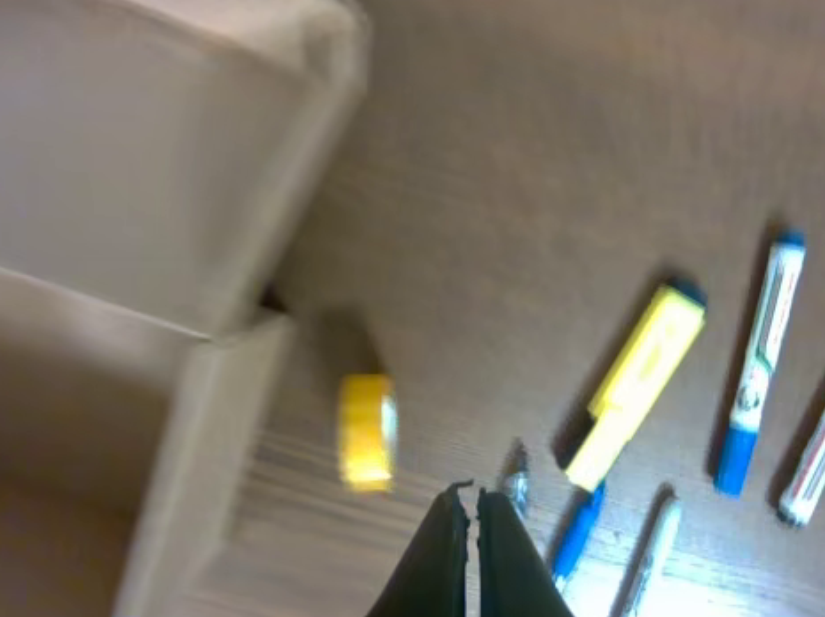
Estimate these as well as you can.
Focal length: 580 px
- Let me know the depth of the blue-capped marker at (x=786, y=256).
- 28.9 cm
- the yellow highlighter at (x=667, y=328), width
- 2.8 cm
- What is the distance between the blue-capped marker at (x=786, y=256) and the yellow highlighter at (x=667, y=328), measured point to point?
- 7.0 cm
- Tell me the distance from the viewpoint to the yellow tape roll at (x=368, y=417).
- 28.3 cm
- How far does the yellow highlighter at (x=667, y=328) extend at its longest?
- 12.1 cm
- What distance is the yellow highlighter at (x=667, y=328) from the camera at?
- 29.2 cm
